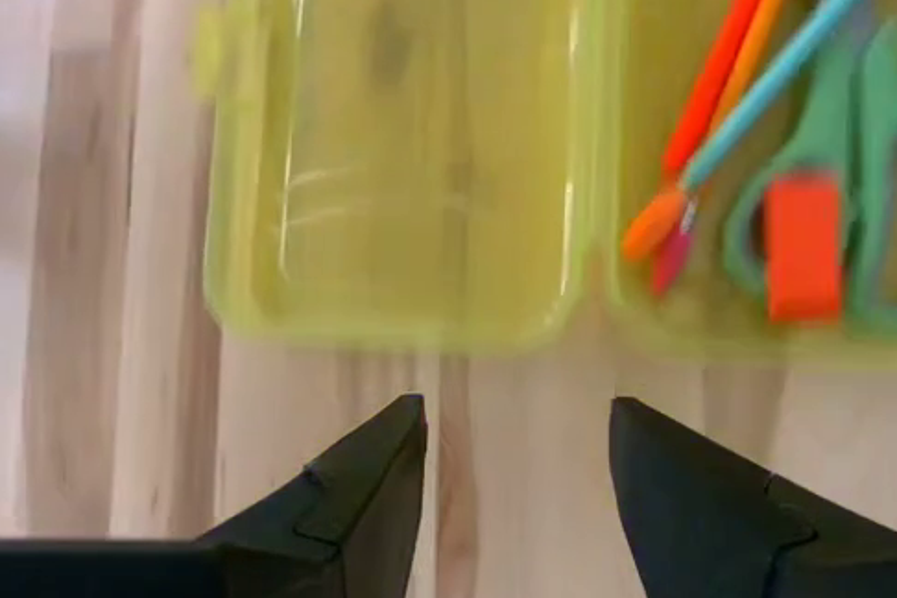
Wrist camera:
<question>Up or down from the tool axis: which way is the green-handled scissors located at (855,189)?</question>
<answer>Up</answer>
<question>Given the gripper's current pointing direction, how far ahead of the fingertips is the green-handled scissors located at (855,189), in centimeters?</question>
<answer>10.1 centimeters</answer>
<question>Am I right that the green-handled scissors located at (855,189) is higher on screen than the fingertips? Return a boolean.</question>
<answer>True</answer>
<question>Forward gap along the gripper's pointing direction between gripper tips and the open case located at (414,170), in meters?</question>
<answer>0.135 meters</answer>
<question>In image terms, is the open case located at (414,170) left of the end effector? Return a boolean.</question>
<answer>True</answer>
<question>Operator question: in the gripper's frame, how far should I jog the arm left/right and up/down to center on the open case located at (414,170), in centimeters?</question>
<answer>Left: 3.3 centimeters, up: 3.2 centimeters</answer>
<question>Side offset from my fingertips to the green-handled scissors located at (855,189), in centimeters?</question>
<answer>Right: 11.5 centimeters</answer>
